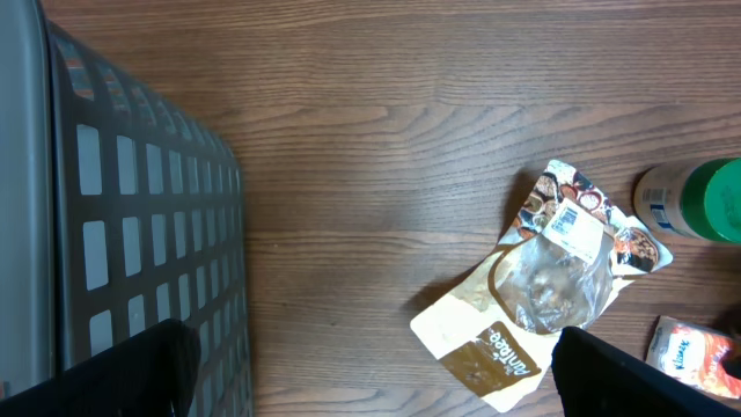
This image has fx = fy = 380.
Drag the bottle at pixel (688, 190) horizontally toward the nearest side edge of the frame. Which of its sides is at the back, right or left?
left

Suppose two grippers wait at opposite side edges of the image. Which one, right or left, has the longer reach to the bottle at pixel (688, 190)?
left

